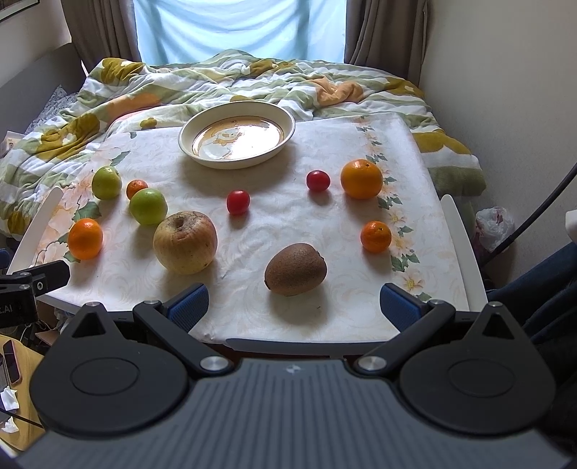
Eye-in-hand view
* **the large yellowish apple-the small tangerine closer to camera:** The large yellowish apple
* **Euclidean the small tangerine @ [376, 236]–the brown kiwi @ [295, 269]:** 10.3 cm
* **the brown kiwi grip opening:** 6.1 cm
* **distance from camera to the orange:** 27.1 cm
